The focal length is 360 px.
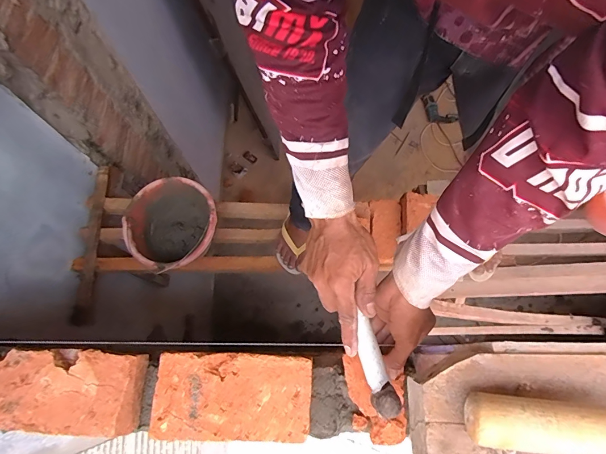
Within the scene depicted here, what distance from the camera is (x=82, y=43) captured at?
46.44 inches

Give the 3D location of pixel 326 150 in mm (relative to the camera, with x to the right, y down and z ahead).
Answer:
(26, -80, 379)

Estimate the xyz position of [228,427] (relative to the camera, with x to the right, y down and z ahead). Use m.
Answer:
(-0.091, 0.244, 0.446)

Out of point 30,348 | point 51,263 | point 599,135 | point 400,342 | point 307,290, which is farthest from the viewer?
point 307,290

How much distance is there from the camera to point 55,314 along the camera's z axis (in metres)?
1.035

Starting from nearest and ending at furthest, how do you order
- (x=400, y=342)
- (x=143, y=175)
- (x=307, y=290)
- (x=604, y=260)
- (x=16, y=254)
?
(x=400, y=342)
(x=16, y=254)
(x=604, y=260)
(x=143, y=175)
(x=307, y=290)

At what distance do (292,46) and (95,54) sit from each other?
4.016ft

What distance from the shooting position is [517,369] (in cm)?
27.5

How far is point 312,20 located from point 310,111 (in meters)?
0.082

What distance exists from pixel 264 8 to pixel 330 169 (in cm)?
15.9

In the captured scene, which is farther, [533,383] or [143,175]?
[143,175]

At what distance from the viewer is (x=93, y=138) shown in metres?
1.235

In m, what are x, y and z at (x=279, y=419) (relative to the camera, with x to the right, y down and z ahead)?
(-0.029, 0.239, 0.450)

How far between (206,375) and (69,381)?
0.172 m

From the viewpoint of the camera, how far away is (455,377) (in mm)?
275

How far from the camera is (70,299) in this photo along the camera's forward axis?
3.517 ft

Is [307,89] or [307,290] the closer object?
[307,89]

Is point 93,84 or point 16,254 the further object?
point 93,84

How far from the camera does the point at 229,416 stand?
449mm

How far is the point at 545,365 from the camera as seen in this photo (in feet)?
0.905

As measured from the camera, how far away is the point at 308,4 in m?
0.318

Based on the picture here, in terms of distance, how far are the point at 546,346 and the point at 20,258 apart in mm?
1071

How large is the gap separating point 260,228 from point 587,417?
39.36 inches
